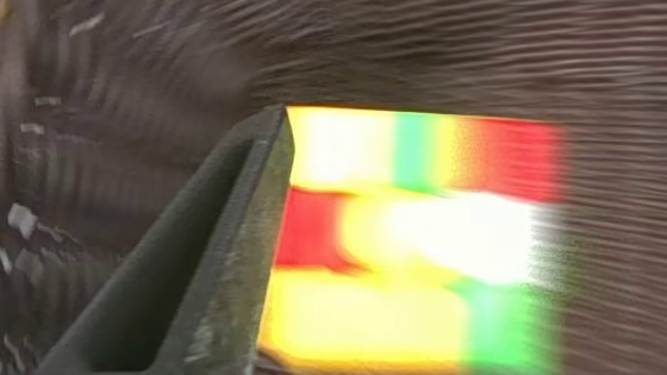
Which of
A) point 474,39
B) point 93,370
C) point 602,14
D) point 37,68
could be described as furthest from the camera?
point 474,39

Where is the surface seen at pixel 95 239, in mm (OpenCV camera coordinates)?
(-55, 12, 200)

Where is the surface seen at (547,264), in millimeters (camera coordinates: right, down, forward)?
(69, 25, 242)

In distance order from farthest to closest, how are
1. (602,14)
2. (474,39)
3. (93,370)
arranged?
1. (474,39)
2. (602,14)
3. (93,370)

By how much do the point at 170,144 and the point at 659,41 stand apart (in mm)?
146

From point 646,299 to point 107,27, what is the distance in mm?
177

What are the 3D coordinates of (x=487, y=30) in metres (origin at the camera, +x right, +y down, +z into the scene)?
(0.048, -0.049, 0.232)

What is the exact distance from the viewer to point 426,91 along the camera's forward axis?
0.251m

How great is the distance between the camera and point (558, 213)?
0.802 ft

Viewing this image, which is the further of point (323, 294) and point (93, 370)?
point (323, 294)

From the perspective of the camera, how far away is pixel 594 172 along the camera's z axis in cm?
24.6

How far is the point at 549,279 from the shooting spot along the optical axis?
0.791ft

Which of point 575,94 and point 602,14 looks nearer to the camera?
point 602,14

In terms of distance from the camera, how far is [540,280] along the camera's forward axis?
0.241m

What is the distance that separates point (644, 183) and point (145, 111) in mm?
156

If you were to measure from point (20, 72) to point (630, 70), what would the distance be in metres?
0.173

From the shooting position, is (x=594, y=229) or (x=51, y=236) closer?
(x=51, y=236)

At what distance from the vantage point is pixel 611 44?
227 millimetres

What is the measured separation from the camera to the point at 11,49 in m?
0.166

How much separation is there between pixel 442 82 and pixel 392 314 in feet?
0.313

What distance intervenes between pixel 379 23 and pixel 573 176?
0.265 ft

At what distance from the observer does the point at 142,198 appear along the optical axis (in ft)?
0.706

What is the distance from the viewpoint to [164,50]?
21.5 cm
